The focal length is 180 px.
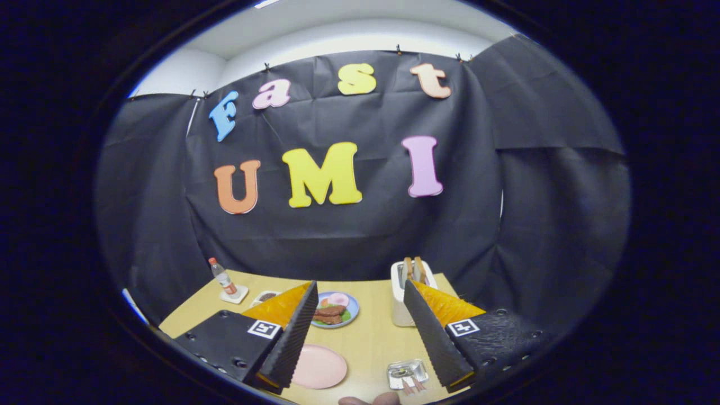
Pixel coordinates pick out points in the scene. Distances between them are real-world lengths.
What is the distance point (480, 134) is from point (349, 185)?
737mm

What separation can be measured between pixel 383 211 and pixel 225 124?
3.551ft

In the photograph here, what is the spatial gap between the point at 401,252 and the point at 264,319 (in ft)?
2.66

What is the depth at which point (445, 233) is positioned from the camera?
2.691 feet

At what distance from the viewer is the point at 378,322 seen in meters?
0.47

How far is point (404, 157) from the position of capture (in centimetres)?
78.4

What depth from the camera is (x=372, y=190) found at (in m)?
0.80

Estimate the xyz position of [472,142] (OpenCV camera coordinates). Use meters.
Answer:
(0.537, -0.372, 0.737)

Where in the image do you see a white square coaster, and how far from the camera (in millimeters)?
(235,295), 504 millimeters

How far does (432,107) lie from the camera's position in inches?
29.67

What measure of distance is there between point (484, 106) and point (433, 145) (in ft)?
1.53

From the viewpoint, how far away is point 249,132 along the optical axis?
74.1 centimetres

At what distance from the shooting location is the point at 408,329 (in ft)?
1.36

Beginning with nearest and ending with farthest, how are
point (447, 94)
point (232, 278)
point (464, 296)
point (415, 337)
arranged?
point (415, 337) < point (232, 278) < point (447, 94) < point (464, 296)

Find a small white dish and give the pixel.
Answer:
[266, 295]

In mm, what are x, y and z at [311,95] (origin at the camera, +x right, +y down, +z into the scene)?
(-276, -664, 739)

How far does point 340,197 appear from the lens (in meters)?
0.81

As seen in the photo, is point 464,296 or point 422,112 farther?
point 464,296

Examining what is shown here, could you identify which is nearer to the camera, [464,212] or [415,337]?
[415,337]
